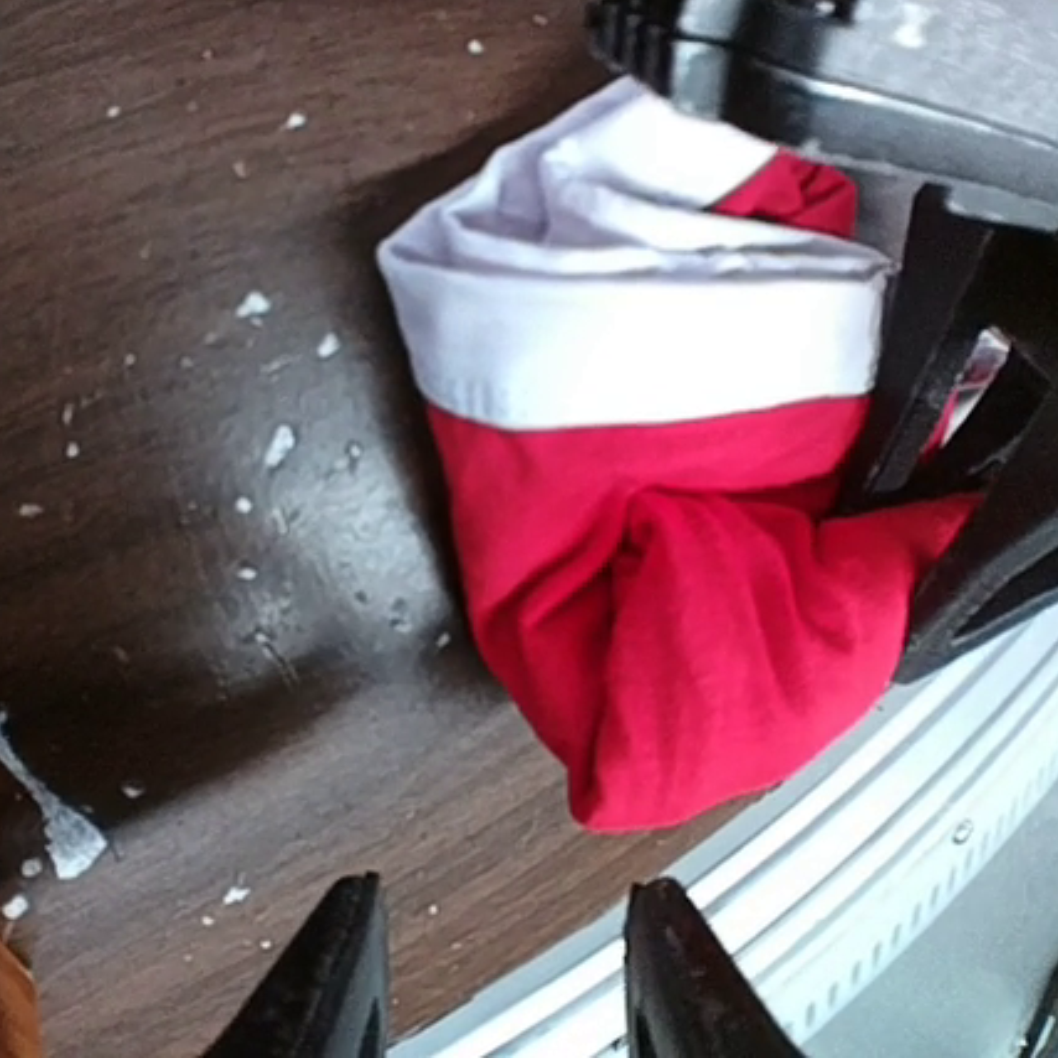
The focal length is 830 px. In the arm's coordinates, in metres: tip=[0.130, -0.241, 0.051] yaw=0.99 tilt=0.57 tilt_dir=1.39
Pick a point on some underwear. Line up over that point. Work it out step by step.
Underwear: pixel (652, 585)
Going straight down, the gripper lands at: (373, 753)
Gap right in the picture ≈ 0.033 m
Gap up in the picture ≈ 0.031 m
Picture right, in the arm's axes = (cos(yaw), sin(yaw)) = (cos(0.99), sin(0.99)) = (0.549, 0.836)
Picture up, in the arm's axes = (-sin(yaw), cos(yaw)) = (-0.836, 0.549)
Move = gap right × picture right + gap up × picture up = 0.033 × (0.549, 0.836) + 0.031 × (-0.836, 0.549) = (-0.008, 0.045) m
Target = tip + move = (0.130, -0.241) + (-0.008, 0.045) = (0.122, -0.196) m
Length of the move = √((-0.008)² + 0.045²) = 0.046 m
Lined up to begin with (within 0.02 m)? 0.046 ≥ 0.02, so no
